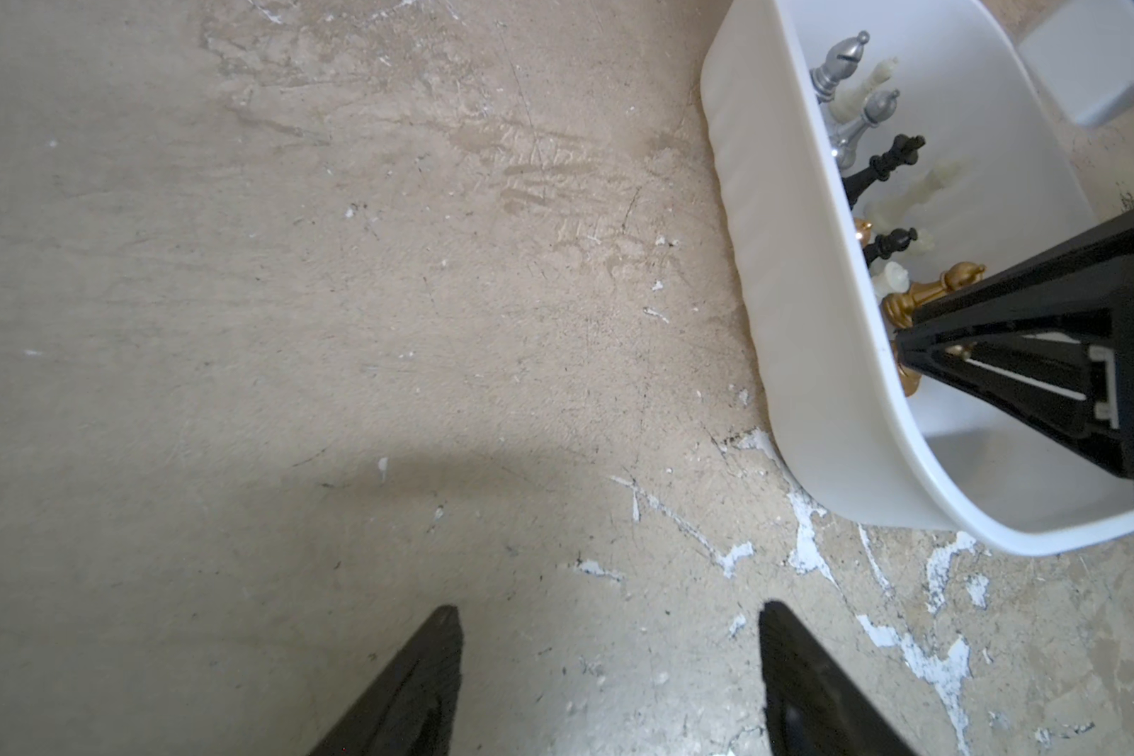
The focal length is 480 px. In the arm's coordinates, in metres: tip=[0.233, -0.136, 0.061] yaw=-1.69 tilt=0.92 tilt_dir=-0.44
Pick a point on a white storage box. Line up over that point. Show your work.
White storage box: pixel (926, 462)
Where the gripper would land: (548, 610)
Error right in the image ≈ 0.081 m
Error up in the image ≈ 0.035 m
Image right, in the arm's axes = (cos(yaw), sin(yaw)) = (cos(-1.69), sin(-1.69)) = (-0.119, -0.993)
Image up, in the arm's axes = (-sin(yaw), cos(yaw)) = (0.993, -0.119)
Move = error right × image right + error up × image up = 0.081 × (-0.119, -0.993) + 0.035 × (0.993, -0.119) = (0.025, -0.085) m
Target = tip + move = (0.233, -0.136) + (0.025, -0.085) = (0.258, -0.221) m
Length of the move = √(0.025² + (-0.085)²) = 0.089 m
Lined up already (within 0.02 m)? 0.089 ≥ 0.02, so no
